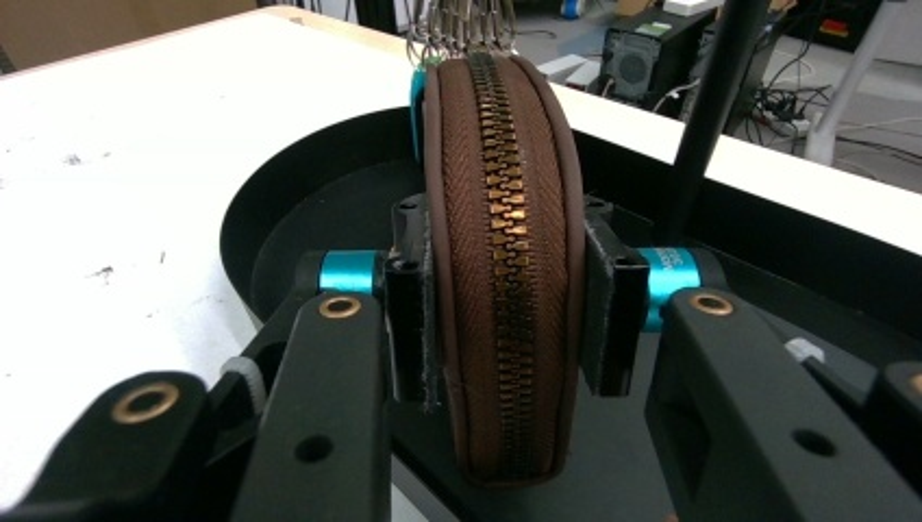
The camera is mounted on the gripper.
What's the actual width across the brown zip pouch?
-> 26 mm
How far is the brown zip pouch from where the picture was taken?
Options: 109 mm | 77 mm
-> 77 mm
